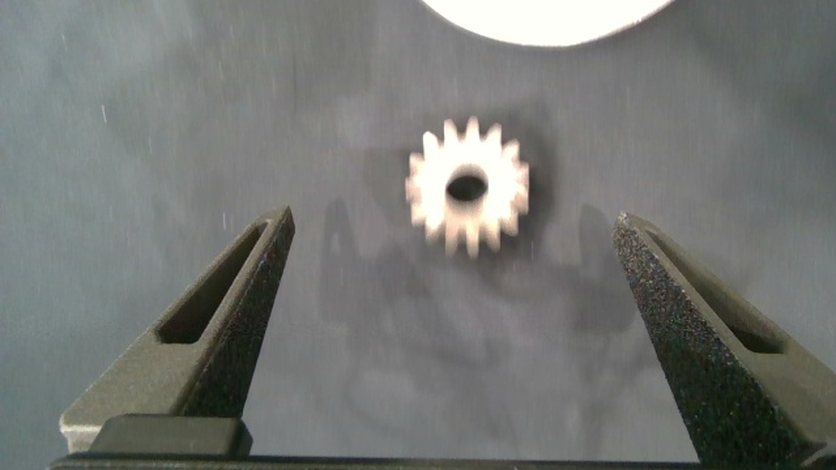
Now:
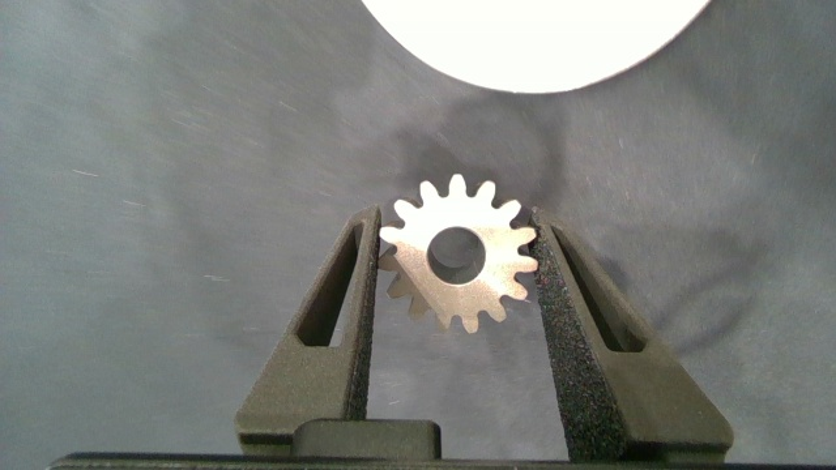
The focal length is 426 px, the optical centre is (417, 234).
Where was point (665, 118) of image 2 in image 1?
[670, 73]
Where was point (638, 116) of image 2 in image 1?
[644, 72]
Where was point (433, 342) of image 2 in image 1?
[442, 296]
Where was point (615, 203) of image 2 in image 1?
[622, 157]
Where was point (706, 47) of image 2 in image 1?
[710, 4]
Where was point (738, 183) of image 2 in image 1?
[741, 138]
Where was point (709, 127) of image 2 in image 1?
[713, 82]
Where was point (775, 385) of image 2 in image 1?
hidden
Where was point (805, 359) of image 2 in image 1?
[806, 314]
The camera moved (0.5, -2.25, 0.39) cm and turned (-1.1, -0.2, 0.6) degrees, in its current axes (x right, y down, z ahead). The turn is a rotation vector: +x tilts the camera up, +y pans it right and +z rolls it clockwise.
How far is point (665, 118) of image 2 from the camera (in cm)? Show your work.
In image 1: (670, 73)
Lens distortion: small
With the camera's turn undone = (670, 73) rotated by (1.1, 0.2, -0.6) degrees = (672, 61)
Parallax in y = 61 - 118 = -57 px
Pixels from centre = 61 - 234 = -173 px
Depth = (focal length * move down - pixels from centre * move ahead) / parallax = (426 * (-2.25) - (-173) * 0.39) / (-57) = (-958.5 - (-67.47)) / (-57) = -891.03 / (-57) = 15.6 cm
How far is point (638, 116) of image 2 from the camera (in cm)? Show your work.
In image 1: (644, 72)
Lens distortion: small
With the camera's turn undone = (644, 72) rotated by (1.1, 0.2, -0.6) degrees = (646, 60)
Parallax in y = 60 - 116 = -56 px
Pixels from centre = 60 - 234 = -174 px
Depth = (focal length * move down - pixels from centre * move ahead) / parallax = (426 * (-2.25) - (-174) * 0.39) / (-56) = (-958.5 - (-67.86)) / (-56) = -890.64 / (-56) = 15.9 cm
